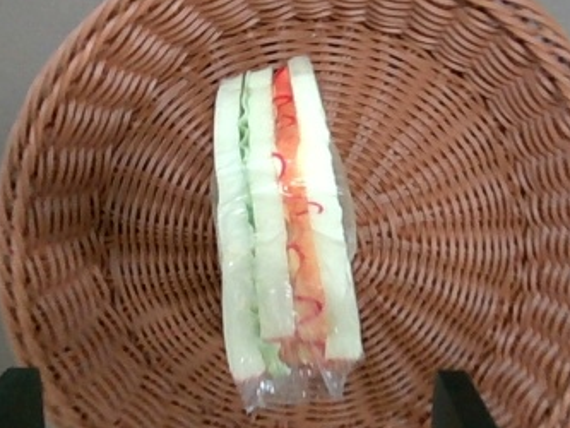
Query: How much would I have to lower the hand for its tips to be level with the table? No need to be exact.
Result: 0.19 m
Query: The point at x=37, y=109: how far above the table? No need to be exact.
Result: 0.05 m
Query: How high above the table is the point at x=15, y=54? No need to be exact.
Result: 0.00 m
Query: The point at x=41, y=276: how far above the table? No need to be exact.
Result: 0.04 m
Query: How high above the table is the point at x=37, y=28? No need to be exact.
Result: 0.00 m
